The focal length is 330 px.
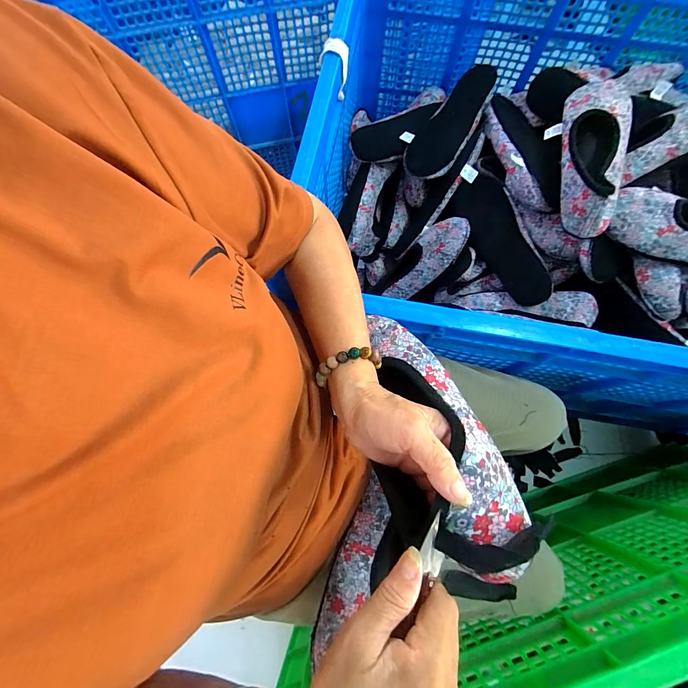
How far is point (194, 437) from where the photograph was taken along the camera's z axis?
0.192 metres

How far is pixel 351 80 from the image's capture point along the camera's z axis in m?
0.771

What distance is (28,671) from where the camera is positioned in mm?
142

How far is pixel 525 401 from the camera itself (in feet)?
1.358

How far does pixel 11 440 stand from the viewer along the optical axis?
132 mm

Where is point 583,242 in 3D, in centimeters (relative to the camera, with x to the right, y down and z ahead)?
(39.0, -16.6, 52.9)

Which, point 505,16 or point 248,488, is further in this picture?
point 505,16

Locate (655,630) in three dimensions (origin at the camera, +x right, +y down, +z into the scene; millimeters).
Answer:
(306, 282, 320)

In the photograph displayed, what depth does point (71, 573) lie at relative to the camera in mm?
153

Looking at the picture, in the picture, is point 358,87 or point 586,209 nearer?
point 586,209

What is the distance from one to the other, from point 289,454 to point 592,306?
0.600 m

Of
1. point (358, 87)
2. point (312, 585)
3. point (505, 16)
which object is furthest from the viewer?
point (358, 87)

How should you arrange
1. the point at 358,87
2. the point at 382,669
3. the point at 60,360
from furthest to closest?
the point at 358,87
the point at 382,669
the point at 60,360

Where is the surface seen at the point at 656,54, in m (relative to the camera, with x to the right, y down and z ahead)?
(0.595, -0.550, 0.619)

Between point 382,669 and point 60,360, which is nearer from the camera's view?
point 60,360

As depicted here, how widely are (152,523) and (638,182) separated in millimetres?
776

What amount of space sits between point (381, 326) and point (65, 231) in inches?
10.19

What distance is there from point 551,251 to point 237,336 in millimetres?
605

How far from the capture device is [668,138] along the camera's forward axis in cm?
50.7

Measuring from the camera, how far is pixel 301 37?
69.4 centimetres

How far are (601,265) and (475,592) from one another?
0.544 metres

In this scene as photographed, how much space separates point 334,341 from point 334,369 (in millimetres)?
24

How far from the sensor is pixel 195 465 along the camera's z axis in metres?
0.192
